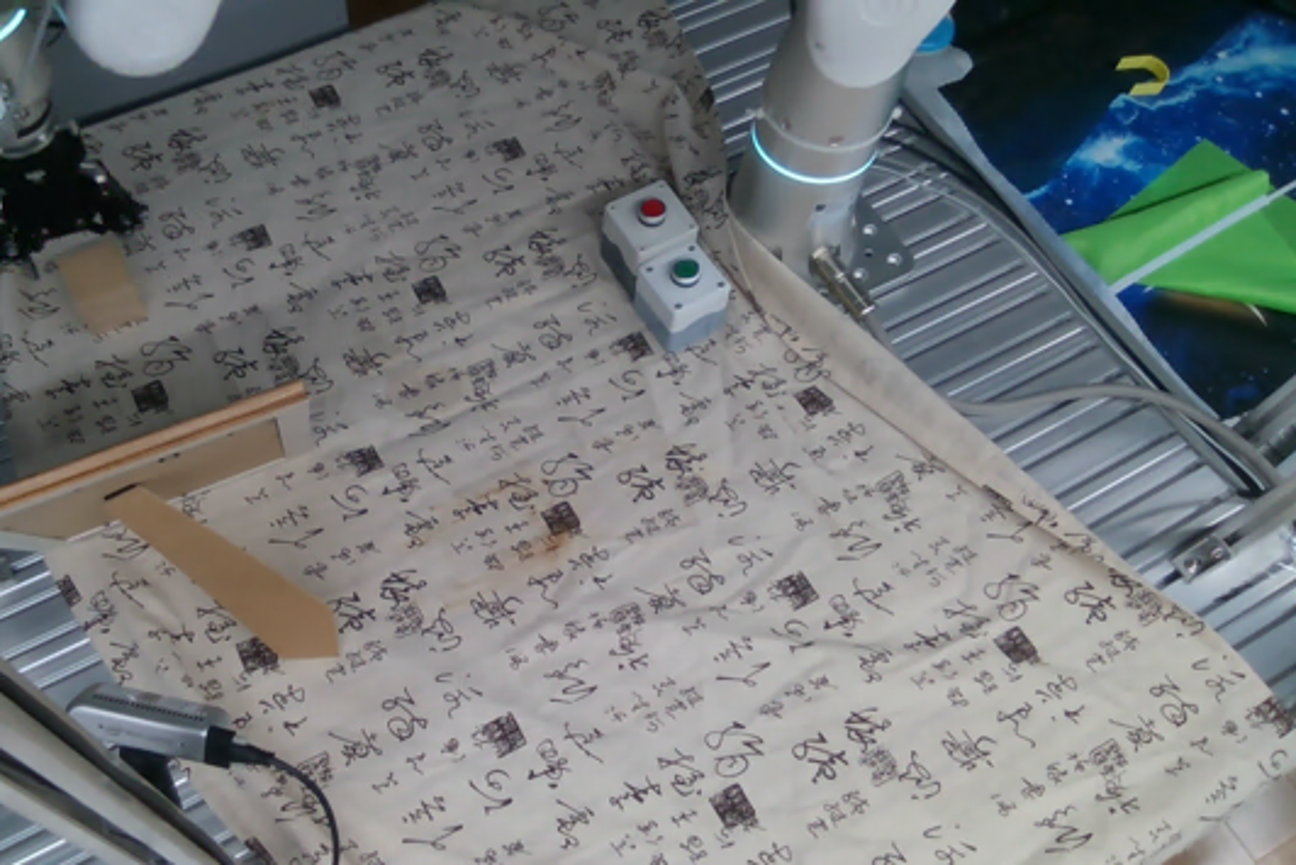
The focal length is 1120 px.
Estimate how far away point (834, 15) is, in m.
0.908
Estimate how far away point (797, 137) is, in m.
1.043
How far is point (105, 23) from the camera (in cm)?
74.6
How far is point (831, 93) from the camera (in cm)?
98.6
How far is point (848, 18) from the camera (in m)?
0.907
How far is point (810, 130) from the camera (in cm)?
102.9
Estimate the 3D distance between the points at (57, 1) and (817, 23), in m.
0.582
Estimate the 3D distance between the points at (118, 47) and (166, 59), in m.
0.037
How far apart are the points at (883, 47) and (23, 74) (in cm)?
69.1
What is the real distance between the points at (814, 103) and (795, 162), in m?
0.075
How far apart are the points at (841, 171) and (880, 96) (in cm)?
9.6
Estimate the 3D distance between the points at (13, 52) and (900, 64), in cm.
71.9
